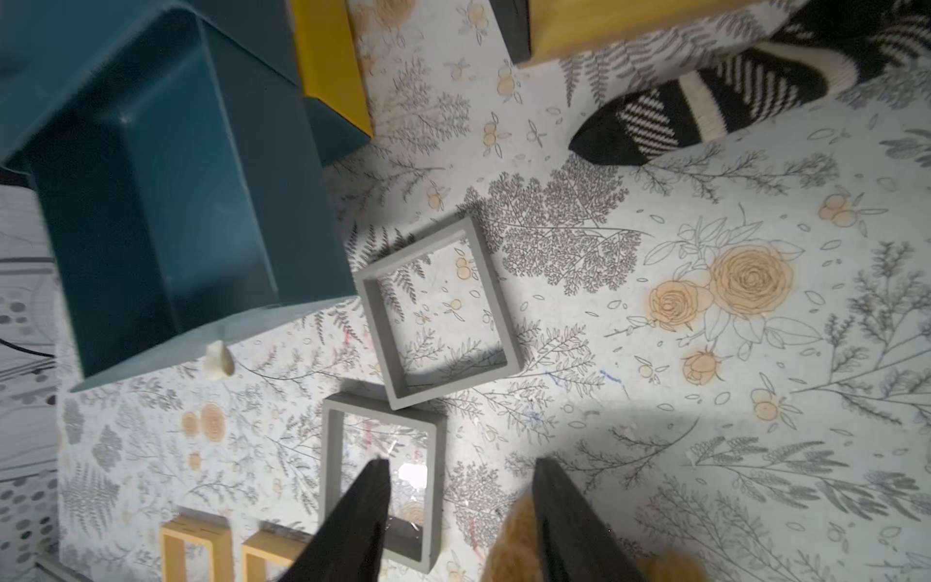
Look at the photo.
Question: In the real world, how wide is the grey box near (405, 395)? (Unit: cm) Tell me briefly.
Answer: The grey box near (405, 395) is approximately 11.1 cm in width.

